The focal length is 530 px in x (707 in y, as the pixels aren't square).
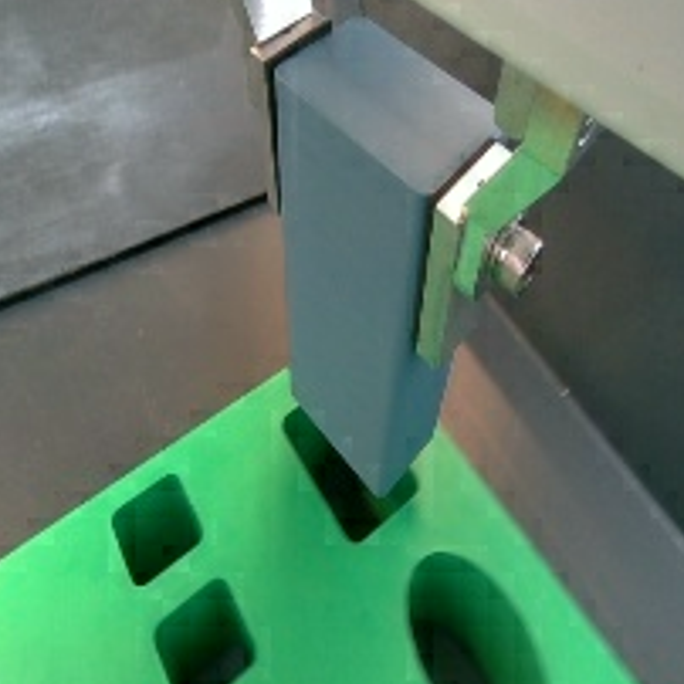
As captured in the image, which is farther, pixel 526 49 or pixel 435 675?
pixel 435 675

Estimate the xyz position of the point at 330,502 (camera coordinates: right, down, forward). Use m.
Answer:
(-0.006, 0.059, 0.255)

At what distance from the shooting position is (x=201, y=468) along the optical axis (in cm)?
20.7

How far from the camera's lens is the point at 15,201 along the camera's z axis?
1.021ft

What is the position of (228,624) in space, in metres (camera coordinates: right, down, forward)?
(-0.044, 0.083, 0.204)

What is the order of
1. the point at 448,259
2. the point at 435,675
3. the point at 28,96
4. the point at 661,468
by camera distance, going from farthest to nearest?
the point at 28,96 > the point at 661,468 > the point at 435,675 > the point at 448,259

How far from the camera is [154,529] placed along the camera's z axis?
213mm

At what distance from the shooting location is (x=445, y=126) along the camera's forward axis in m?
0.12

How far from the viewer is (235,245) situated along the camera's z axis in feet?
1.14

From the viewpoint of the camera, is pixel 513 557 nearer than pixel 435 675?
Yes

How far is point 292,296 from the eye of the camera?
0.16 meters

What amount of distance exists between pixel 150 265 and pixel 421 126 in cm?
26.1

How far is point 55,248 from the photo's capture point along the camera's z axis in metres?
0.32

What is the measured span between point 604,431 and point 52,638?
0.26 metres

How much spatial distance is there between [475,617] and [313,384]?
98 mm

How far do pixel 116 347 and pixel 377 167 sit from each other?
23.5 cm

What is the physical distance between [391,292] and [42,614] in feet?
0.48

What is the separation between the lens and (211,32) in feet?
1.17

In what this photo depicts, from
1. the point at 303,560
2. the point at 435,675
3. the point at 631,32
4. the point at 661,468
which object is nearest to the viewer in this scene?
the point at 631,32

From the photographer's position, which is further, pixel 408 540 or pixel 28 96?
pixel 28 96

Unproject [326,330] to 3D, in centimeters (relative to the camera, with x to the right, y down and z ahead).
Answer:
(-0.5, -0.3, 15.7)

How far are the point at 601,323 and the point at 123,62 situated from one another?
308 mm

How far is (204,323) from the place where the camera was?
0.31 metres
